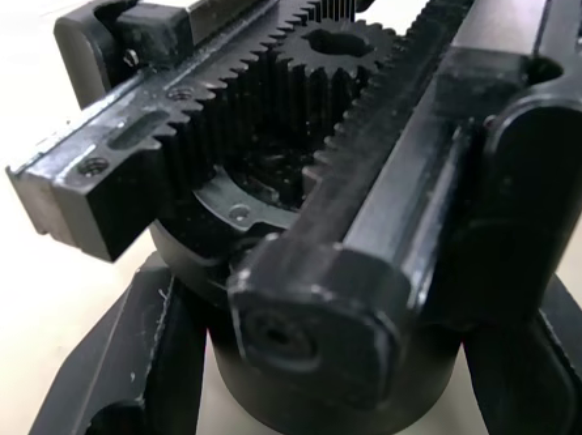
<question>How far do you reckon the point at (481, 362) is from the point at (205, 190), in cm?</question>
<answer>Approximately 4.9cm.</answer>
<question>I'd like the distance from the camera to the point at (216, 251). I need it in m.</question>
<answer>Approximately 0.061m.</answer>
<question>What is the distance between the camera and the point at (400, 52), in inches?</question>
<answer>Approximately 2.6in.</answer>
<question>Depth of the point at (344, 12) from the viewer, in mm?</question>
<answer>Approximately 82mm.</answer>
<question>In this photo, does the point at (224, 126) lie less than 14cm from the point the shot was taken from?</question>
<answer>Yes.</answer>
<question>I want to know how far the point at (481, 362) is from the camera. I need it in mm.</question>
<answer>Approximately 78mm.</answer>
